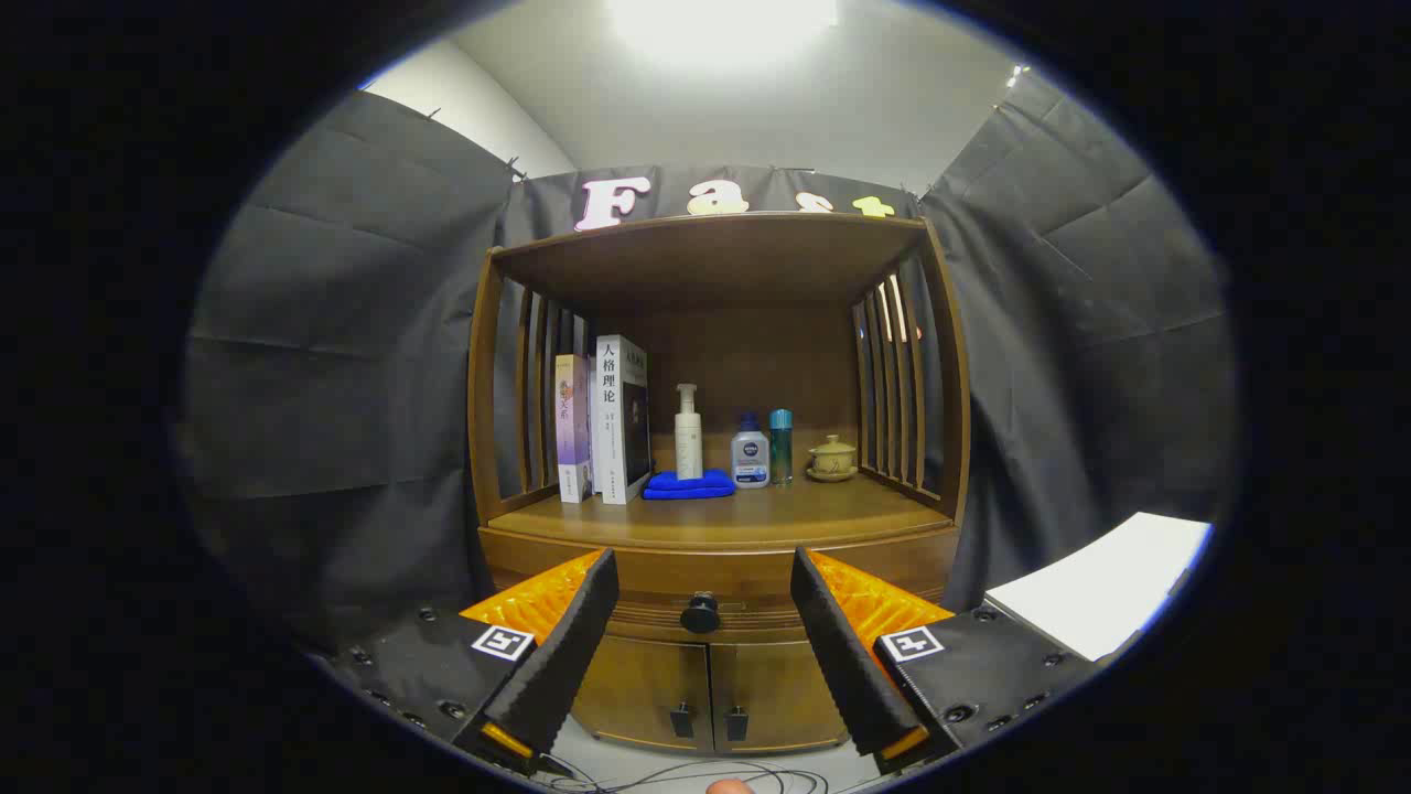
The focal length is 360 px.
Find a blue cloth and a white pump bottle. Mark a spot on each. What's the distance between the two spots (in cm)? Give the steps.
Blue cloth: at (712, 486), depth: about 52.1 cm
White pump bottle: at (688, 420), depth: about 58.1 cm
Difference in the image plane: about 11.7 cm
Depth difference = 58.1 - 52.1 = 6.0 cm
Total distance = sqrt(difference in the image plane^2 + depth difference^2) = sqrt(11.7^2 + 6.0^2) = 13.1 cm
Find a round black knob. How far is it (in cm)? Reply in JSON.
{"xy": [698, 615], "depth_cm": 27.4}
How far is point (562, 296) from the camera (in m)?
0.532
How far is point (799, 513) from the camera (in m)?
0.415
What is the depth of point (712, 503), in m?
0.480
